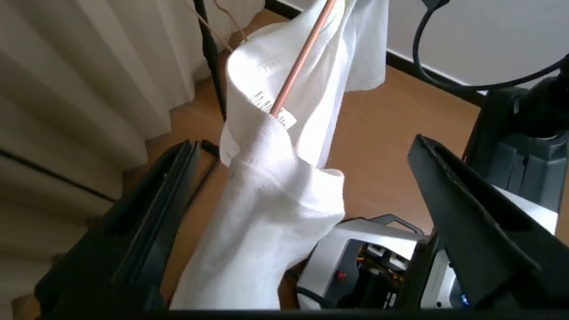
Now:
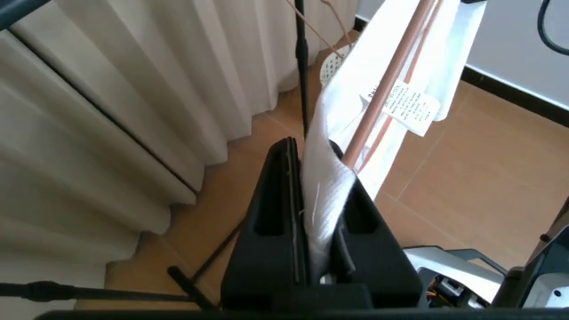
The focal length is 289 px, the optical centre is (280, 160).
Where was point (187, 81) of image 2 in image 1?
[81, 85]
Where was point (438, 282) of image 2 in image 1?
[365, 248]
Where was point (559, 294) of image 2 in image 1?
[452, 266]
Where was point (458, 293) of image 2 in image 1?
[381, 254]
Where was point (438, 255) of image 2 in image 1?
[363, 225]
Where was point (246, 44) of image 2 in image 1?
[148, 36]
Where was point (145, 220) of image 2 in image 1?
[59, 246]
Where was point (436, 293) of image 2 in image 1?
[364, 258]
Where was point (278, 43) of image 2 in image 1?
[185, 30]
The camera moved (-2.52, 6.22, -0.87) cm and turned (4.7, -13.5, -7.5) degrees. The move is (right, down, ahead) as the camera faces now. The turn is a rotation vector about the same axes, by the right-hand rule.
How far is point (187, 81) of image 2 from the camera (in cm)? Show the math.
Same point in image 1: (81, 85)
Lens distortion: small
With the camera's turn undone = (81, 85) rotated by (-4.7, 13.5, 7.5) degrees = (179, 99)
Parallax in y = 99 − 81 = 18 px
Pixels from centre = 99 − 160 = -61 px
Depth = (focal length × move down − pixels from centre × move ahead) ÷ parallax = (289 × 6.22 − (-61) × (-0.87)) ÷ 18 = (1797.58 − 53.07) ÷ 18 = 1744.51 ÷ 18 = 96.9 cm
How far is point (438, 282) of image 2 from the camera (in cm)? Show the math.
Same point in image 1: (365, 248)
Lens distortion: small
With the camera's turn undone = (365, 248) rotated by (-4.7, 13.5, 7.5) degrees = (434, 302)
Parallax in y = 302 − 282 = 20 px
Pixels from centre = 302 − 160 = 142 px
Depth = (focal length × move down − pixels from centre × move ahead) ÷ parallax = (289 × 6.22 − 142 × (-0.87)) ÷ 20 = (1797.58 − (-123.54)) ÷ 20 = 1921.12 ÷ 20 = 96.1 cm
